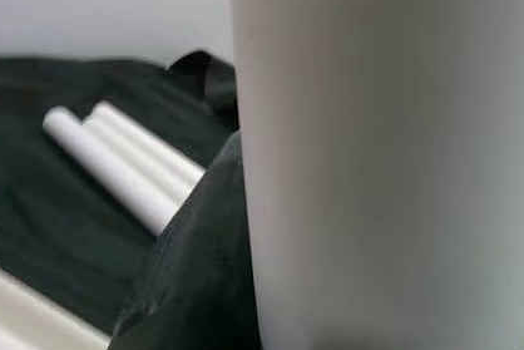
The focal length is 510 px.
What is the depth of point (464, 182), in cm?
6.0
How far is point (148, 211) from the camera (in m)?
0.399
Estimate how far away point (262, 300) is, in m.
0.061
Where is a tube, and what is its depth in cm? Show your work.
Position in the image: (151, 206)
Endpoints: (97, 180), (118, 157)
Size in pixels = √((118 - 97)² + (180 - 157)²) = 31 px
Actual size ≈ 2.7 cm
Distance = focal length · actual size / size in pixels = 510 · 2.7 / 31 = 44.4 cm
